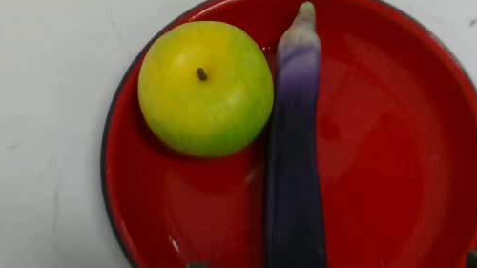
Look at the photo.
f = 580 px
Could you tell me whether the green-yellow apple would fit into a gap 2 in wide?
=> no
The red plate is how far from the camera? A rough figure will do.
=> roughly 15 in
